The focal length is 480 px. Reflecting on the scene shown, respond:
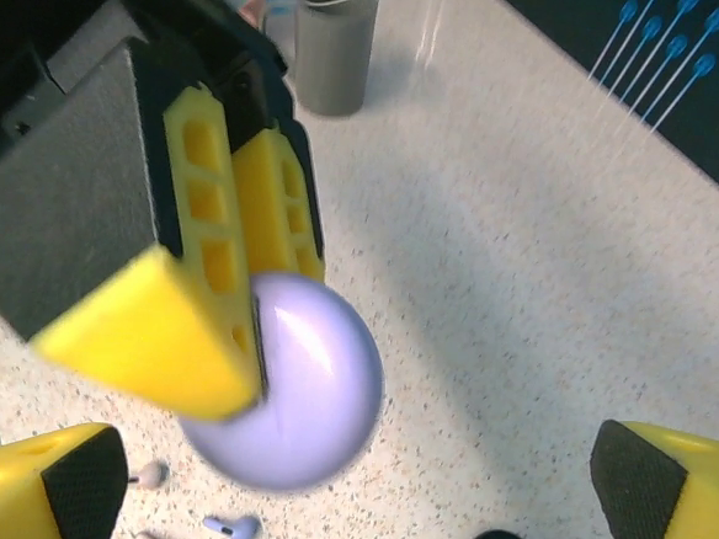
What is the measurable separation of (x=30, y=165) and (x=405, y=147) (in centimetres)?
46.1

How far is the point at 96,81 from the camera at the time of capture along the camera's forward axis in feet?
0.248

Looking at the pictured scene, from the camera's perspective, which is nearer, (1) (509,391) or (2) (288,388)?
(2) (288,388)

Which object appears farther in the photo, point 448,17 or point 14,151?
point 448,17

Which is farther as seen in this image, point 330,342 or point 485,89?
point 485,89

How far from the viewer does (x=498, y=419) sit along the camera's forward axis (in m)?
0.360

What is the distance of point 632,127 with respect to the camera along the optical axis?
1.878 ft

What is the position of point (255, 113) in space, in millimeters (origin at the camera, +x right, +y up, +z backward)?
(-26, 39, -120)

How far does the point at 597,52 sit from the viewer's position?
60.6 centimetres

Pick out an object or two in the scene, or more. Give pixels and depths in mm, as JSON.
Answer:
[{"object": "closed lavender charging case", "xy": [294, 399], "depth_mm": 95}, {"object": "grey mug", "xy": [331, 48], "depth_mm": 454}]

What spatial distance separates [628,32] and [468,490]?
1.787ft

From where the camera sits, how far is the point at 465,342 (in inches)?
15.46

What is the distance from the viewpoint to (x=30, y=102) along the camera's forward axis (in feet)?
0.284

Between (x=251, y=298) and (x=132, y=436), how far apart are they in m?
0.287

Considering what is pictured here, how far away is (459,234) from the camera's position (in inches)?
17.90

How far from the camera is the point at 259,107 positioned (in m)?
0.120

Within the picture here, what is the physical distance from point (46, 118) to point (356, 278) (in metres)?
0.343

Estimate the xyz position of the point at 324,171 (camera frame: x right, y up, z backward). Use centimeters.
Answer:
(-3.5, 9.8, -48.2)
